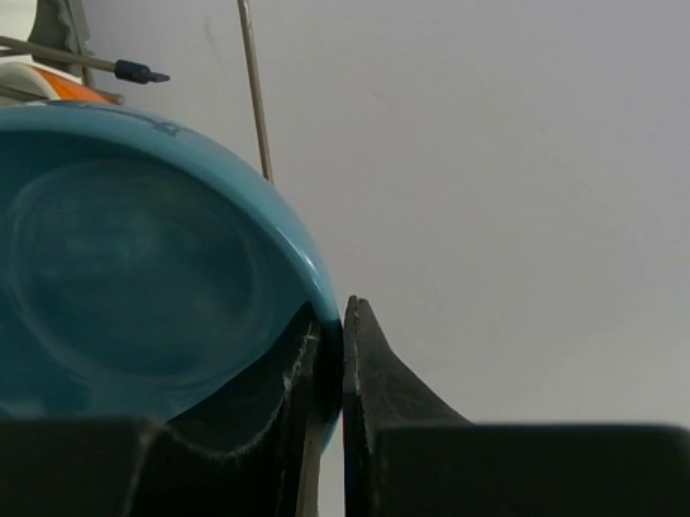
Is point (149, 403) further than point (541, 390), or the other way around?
point (541, 390)

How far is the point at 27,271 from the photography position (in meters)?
0.166

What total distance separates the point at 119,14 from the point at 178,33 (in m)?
0.047

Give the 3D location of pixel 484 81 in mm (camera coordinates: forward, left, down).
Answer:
(423, -101, -128)

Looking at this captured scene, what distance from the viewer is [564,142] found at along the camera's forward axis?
42.5 centimetres

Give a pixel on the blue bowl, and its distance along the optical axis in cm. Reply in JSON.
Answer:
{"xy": [84, 274], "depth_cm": 16.8}

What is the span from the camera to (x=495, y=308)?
0.472 metres

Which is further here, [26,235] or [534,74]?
[534,74]

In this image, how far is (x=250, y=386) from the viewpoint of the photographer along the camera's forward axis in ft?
0.298

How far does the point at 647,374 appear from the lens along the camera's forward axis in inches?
18.03

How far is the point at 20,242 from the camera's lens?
0.161 meters

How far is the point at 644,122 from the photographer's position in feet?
1.340

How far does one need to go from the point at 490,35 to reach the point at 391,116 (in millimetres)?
91

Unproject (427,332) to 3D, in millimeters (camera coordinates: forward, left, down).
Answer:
(491, -68, 61)

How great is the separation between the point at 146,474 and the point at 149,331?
150 mm

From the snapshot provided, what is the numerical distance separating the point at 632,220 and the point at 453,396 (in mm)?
200

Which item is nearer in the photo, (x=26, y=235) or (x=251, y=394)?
(x=251, y=394)

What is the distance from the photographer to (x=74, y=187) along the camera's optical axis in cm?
15.5
